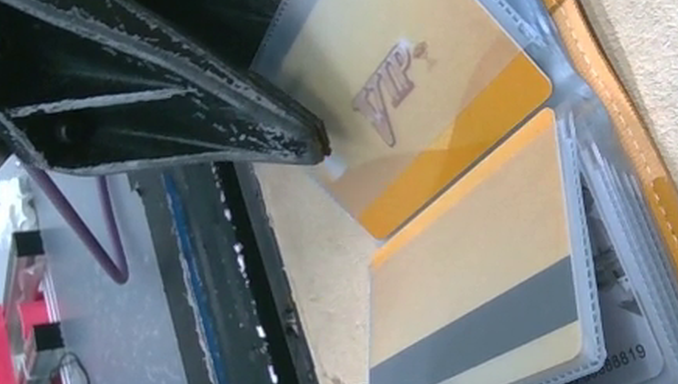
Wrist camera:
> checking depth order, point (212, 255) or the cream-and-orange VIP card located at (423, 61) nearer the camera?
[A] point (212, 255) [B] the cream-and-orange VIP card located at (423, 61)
[B] the cream-and-orange VIP card located at (423, 61)
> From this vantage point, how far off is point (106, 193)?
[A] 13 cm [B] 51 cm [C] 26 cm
[B] 51 cm
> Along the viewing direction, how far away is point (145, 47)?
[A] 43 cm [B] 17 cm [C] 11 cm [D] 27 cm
[B] 17 cm
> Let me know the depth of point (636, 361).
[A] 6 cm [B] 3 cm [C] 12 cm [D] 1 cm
[C] 12 cm
